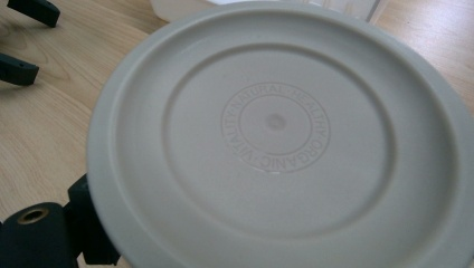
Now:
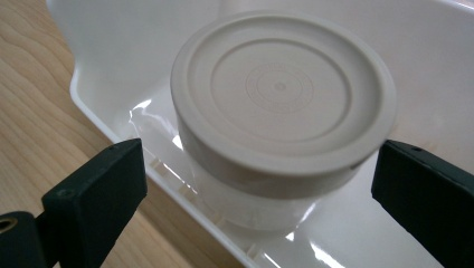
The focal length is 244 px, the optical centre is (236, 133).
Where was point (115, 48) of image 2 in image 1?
out of view
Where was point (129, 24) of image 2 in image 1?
out of view
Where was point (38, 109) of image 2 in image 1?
[102, 13]
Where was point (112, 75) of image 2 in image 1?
out of view
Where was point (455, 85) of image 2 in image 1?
out of view
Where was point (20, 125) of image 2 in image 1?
[94, 20]
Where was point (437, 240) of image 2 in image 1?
on the gripper
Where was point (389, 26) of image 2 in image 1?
out of view
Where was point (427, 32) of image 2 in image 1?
out of view
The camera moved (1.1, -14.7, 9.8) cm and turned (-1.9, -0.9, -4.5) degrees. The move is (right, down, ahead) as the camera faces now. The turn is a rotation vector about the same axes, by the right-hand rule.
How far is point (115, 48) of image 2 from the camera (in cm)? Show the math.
Same point in image 1: out of view, so can't triangulate
Depth ≈ 15.0 cm
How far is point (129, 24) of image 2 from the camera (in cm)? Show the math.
Same point in image 1: out of view, so can't triangulate
Depth ≈ 14.8 cm
